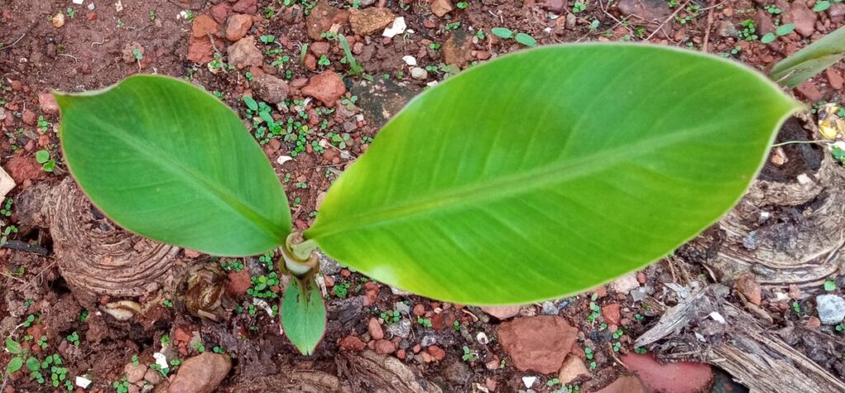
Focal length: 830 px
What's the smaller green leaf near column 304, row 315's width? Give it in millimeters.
It measures about 26 mm.
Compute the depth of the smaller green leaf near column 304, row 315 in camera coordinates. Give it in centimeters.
50.7 cm or so.
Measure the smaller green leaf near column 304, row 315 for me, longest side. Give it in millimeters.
46 mm end to end.
